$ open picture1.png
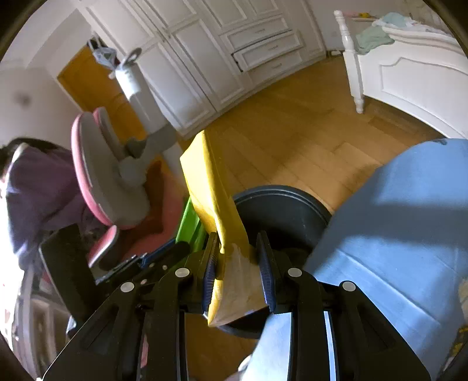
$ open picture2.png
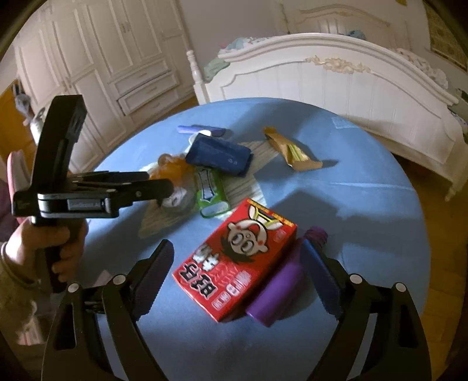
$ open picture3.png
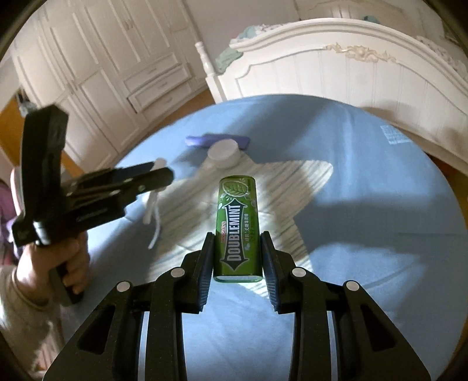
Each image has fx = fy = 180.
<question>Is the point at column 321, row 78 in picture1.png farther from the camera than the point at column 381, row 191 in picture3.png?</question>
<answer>yes</answer>
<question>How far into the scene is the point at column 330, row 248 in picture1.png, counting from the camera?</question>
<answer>about 14.5 centimetres</answer>
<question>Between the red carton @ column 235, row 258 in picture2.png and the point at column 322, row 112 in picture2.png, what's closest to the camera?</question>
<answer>the red carton @ column 235, row 258 in picture2.png</answer>
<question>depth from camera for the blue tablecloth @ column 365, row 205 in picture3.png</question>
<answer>about 12.9 centimetres</answer>
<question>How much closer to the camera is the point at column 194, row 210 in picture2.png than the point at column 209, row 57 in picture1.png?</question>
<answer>113.6 centimetres</answer>
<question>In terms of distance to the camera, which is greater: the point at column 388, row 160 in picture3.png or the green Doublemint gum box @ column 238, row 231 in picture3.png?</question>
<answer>the point at column 388, row 160 in picture3.png</answer>
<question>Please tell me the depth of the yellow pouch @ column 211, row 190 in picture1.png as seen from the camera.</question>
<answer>about 11.3 centimetres</answer>
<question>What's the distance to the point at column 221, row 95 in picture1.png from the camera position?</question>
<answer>about 164.9 centimetres</answer>
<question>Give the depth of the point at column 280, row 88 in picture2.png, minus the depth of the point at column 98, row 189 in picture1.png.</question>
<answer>50.2 centimetres</answer>
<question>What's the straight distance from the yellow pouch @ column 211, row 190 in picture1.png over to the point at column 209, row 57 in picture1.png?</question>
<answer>about 178.4 centimetres</answer>
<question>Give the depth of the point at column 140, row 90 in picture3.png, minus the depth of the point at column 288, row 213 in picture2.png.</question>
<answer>143.7 centimetres</answer>
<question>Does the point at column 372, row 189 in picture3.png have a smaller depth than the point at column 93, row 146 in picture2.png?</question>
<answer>yes</answer>
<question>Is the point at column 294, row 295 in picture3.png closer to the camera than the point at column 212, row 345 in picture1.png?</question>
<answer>yes</answer>
